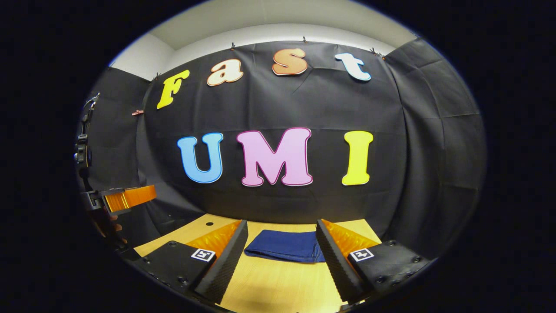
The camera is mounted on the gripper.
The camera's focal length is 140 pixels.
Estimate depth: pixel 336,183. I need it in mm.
638
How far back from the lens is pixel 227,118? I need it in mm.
690
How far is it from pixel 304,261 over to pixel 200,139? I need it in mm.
873
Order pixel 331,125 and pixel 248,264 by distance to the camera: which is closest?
pixel 248,264
